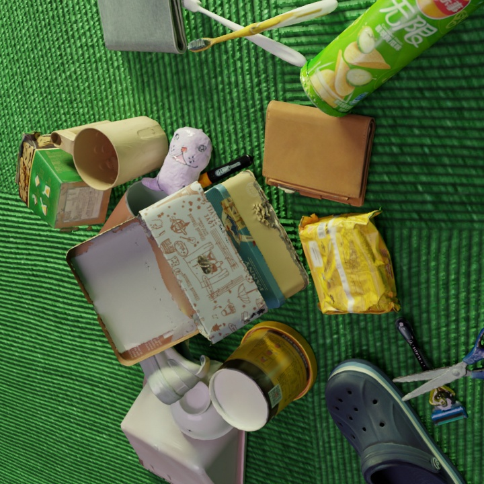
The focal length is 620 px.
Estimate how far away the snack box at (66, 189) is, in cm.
88.1
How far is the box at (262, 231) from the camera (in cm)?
78.1
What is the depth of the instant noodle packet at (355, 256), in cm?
74.0
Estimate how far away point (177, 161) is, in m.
0.802
